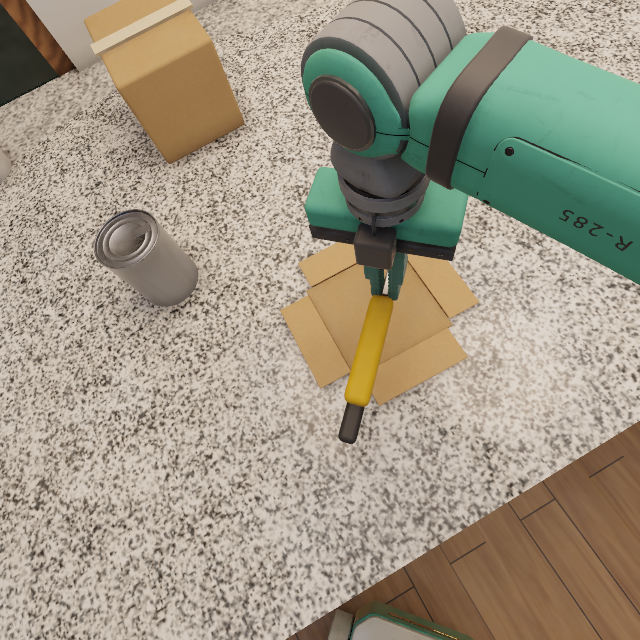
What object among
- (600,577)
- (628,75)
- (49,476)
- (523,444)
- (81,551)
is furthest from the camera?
(600,577)

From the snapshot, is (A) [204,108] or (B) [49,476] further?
(A) [204,108]

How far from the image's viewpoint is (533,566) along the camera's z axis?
1224 mm

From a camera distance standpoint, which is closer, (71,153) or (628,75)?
(628,75)

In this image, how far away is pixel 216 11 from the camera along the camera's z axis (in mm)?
950

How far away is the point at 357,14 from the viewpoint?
19.9 centimetres

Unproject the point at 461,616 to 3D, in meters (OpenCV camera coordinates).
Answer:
(0.420, 0.880, 1.206)

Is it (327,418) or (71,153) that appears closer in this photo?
(327,418)

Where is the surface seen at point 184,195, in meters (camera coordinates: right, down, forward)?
(-0.251, -0.231, 0.753)

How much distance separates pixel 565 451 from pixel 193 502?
48.3 cm

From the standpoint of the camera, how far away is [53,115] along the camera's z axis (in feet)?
2.955

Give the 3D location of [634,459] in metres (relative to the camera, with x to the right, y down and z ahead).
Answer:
(0.996, 0.442, 1.286)

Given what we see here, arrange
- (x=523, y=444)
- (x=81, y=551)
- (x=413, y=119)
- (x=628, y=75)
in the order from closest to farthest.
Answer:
(x=413, y=119), (x=523, y=444), (x=81, y=551), (x=628, y=75)

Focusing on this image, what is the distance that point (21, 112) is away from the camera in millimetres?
923

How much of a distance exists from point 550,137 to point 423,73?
7.2 centimetres

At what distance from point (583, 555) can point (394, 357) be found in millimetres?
1143

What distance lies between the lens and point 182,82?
67.3cm

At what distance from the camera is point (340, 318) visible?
609 mm

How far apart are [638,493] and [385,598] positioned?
0.844 m

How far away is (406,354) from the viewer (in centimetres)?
57.0

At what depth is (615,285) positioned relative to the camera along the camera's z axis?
1.861ft

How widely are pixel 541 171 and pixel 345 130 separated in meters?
0.104

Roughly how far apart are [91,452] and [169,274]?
0.285 meters
